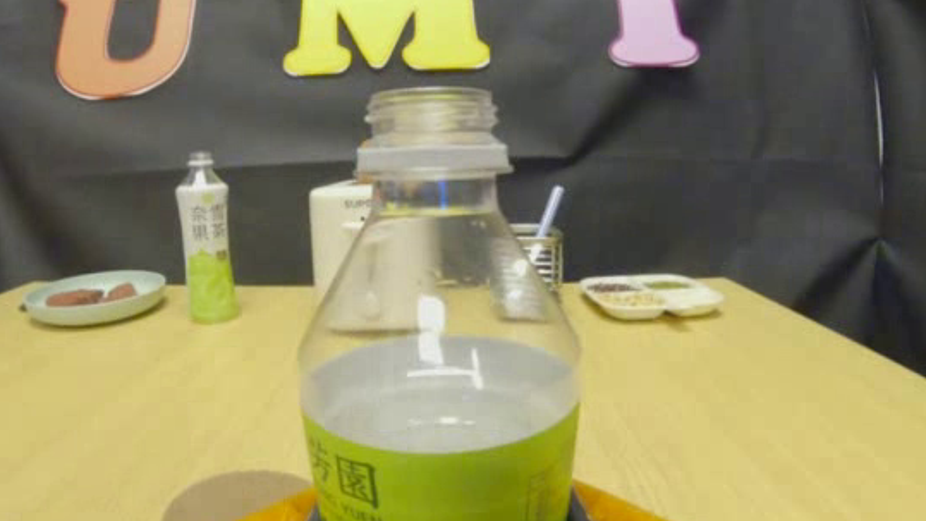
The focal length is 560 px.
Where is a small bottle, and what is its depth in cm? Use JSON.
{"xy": [438, 356], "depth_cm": 10.3}
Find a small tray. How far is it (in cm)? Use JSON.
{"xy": [636, 296], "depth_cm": 57.7}
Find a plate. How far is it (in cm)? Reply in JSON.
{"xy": [71, 317], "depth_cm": 54.6}
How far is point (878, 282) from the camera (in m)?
0.751
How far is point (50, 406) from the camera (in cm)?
34.2
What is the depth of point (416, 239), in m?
0.112
